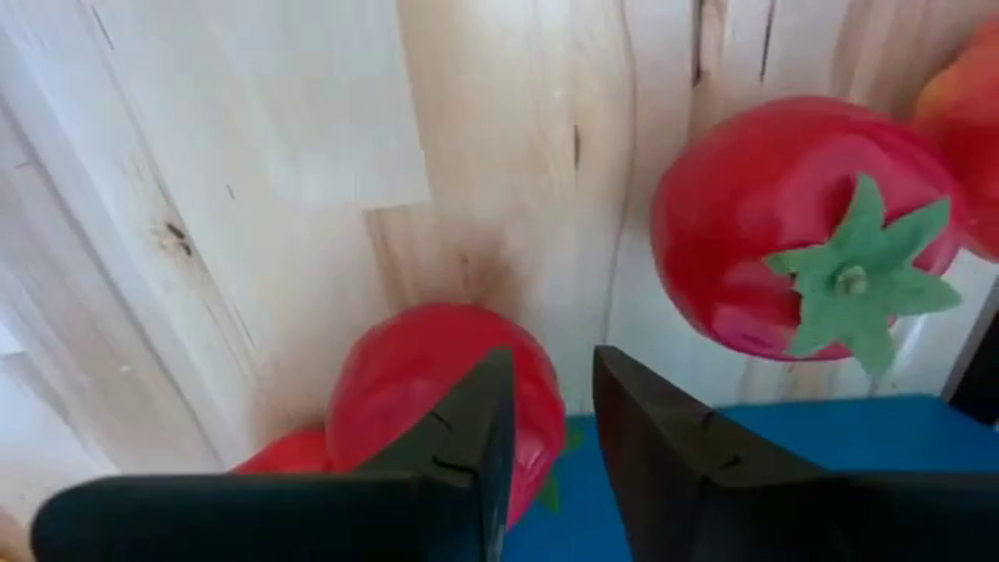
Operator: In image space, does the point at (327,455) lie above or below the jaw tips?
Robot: below
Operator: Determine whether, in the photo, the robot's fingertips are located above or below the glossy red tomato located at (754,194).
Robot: below
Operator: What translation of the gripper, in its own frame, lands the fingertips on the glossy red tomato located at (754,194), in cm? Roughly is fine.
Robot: right by 4, then up by 4, then forward by 1
